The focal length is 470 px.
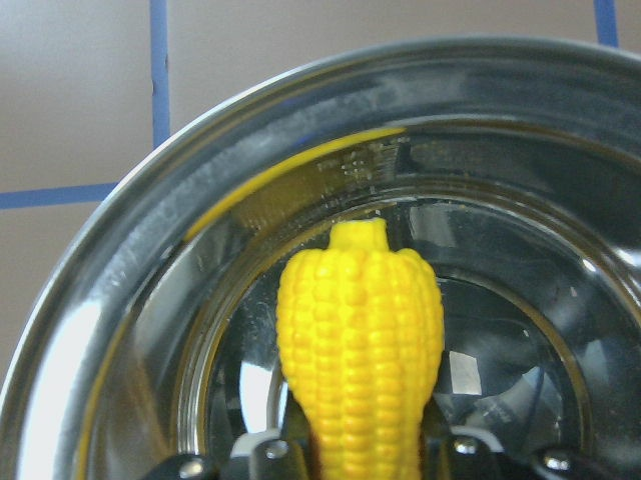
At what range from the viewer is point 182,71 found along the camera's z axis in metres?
0.268

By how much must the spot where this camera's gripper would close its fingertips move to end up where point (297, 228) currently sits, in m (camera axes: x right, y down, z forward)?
(-0.021, -0.063, 0.017)

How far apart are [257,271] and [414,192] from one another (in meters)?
0.068

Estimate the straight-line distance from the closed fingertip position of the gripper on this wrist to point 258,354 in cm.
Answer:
5.9

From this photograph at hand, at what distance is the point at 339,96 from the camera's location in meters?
0.126

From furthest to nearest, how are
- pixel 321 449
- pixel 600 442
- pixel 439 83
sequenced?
pixel 600 442
pixel 321 449
pixel 439 83

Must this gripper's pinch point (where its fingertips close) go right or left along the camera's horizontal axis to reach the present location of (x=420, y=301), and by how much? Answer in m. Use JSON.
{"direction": "right", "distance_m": 0.018}

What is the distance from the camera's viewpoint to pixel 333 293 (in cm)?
14.5

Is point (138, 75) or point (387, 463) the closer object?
point (387, 463)

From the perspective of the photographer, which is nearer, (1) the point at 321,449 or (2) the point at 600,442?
(1) the point at 321,449

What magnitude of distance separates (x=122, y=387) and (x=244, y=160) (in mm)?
81

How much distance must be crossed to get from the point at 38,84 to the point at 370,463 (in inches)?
11.07

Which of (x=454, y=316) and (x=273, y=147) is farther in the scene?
(x=454, y=316)

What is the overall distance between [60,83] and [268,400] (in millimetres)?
224

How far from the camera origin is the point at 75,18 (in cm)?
27.9

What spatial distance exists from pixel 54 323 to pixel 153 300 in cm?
2.8

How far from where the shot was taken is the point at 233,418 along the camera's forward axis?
0.205 meters

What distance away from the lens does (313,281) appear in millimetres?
147

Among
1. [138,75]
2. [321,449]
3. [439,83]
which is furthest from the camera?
[138,75]

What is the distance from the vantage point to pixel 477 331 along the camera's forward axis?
8.15 inches

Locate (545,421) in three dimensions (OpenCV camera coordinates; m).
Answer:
(0.096, 0.077, 0.199)

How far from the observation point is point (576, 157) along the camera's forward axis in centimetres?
13.1

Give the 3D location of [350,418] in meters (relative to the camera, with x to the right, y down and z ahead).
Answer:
(0.009, 0.055, 0.145)

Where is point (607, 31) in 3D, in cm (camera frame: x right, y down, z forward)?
(15.1, -11.2, 24.5)

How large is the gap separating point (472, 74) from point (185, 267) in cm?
10.1

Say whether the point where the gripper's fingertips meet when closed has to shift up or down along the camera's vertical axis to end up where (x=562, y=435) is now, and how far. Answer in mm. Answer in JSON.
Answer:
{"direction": "down", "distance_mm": 24}

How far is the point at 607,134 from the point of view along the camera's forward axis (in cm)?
12.0
